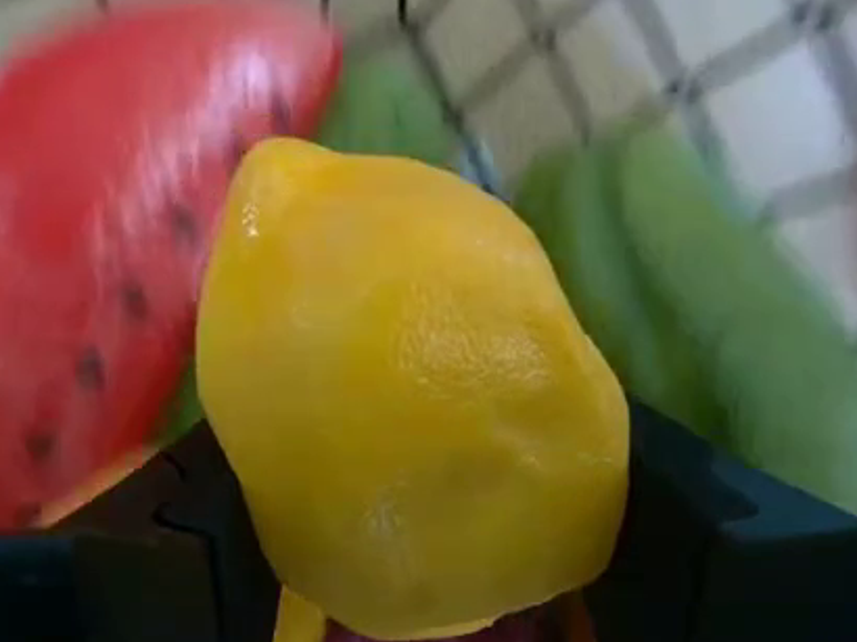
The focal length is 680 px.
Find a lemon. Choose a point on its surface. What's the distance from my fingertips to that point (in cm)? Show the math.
Where the fingertips would meet: at (411, 401), depth ≈ 11.0 cm
Lemon: at (404, 392), depth ≈ 7.0 cm
Ahead = object depth − fingertip depth = 7.0 − 11.0 = -4.0 cm
Right of the fingertips ≈ -0.4 cm
Down from the fingertips ≈ -0.8 cm
Total distance = √(ahead² + right² + down²) = √((-4.0)² + (-0.4)² + (-0.8)²) = 4.1 cm
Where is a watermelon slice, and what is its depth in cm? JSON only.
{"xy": [61, 243], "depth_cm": 12.8}
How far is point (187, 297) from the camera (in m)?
0.131
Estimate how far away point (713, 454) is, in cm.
7.4
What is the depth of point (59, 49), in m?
0.135
